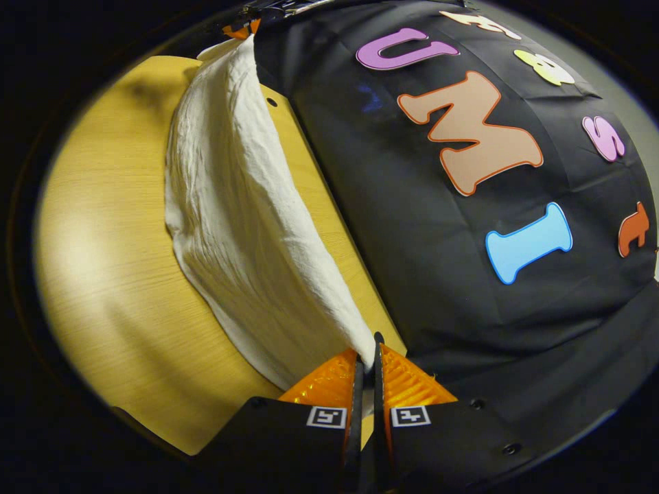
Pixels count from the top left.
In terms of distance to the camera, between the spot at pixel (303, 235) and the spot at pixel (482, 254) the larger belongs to the spot at pixel (482, 254).
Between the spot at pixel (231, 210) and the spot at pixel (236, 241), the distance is 2.8 centimeters.
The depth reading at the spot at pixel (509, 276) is 43.6 centimeters.
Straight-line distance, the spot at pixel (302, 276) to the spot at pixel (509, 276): 59.0 centimeters.
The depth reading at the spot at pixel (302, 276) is 11.5 centimeters.
